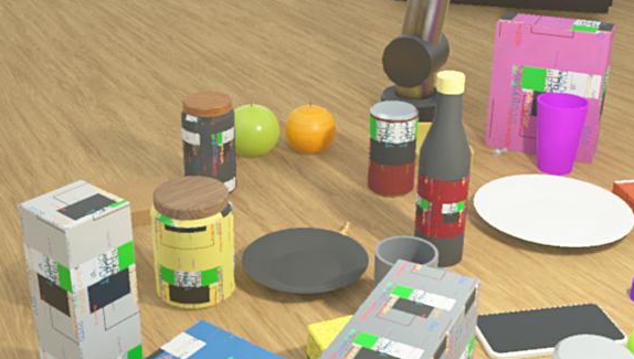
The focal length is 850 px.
distance the surface at x=88, y=33 to the jar near x=209, y=137 ... 927 millimeters
lens-to-phone near x=542, y=329 distance ... 894 millimeters
the plate near x=305, y=260 or the surface at x=540, y=190 in front ... the plate near x=305, y=260
larger camera distance the surface at x=543, y=149 or the surface at x=279, y=275 ... the surface at x=543, y=149
distance camera to the surface at x=254, y=229 ... 1100 millimeters
Distance (the surface at x=254, y=229, the phone near x=542, y=329) ... 388 millimeters
